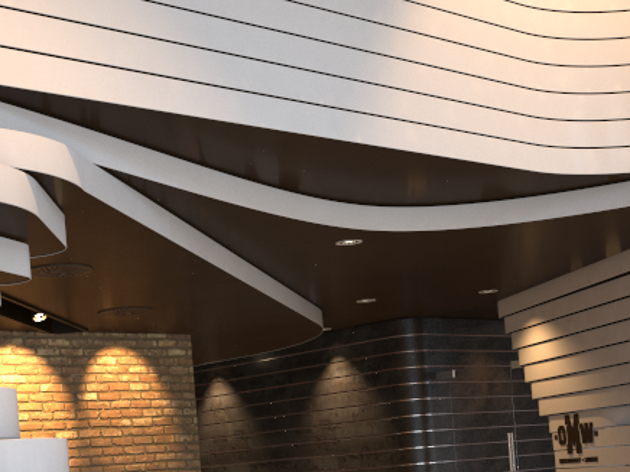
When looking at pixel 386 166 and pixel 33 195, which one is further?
pixel 386 166

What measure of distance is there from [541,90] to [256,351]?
7019 millimetres

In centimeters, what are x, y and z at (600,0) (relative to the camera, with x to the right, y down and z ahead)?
(187, -152, 895)

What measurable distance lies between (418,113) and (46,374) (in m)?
5.14

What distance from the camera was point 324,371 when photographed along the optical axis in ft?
49.5

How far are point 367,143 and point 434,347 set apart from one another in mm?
7364

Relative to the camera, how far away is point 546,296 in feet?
40.8

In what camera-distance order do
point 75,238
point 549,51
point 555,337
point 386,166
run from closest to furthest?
point 75,238, point 386,166, point 549,51, point 555,337

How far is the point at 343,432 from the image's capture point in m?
14.8

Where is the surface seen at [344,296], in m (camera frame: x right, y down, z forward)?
(0.28, 0.58, 12.23)

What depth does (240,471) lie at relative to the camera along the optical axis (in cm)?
1603

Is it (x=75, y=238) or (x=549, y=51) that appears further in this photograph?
(x=549, y=51)

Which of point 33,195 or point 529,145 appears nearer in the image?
point 33,195

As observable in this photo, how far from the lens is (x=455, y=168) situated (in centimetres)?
817

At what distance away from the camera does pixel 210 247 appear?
8635mm

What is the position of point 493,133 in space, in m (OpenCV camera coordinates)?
(1.10, -0.61, 8.21)

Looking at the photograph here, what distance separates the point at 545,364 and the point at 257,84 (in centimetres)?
673

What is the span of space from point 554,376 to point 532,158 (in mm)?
4585

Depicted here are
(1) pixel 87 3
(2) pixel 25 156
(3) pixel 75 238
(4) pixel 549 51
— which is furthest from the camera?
(4) pixel 549 51

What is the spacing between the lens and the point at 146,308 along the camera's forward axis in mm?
10510

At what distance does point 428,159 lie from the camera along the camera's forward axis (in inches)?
310

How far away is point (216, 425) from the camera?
53.9 feet

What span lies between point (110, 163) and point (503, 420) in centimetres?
797
